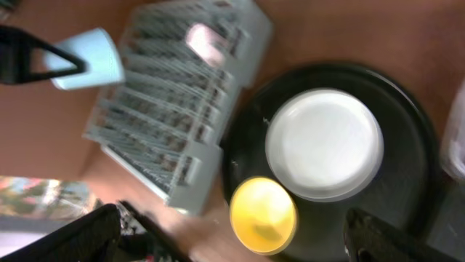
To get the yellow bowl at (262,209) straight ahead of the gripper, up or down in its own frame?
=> Down
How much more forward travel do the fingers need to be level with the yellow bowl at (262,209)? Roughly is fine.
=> 0.27 m
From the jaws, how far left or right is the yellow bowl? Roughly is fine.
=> Right: 0.06 m
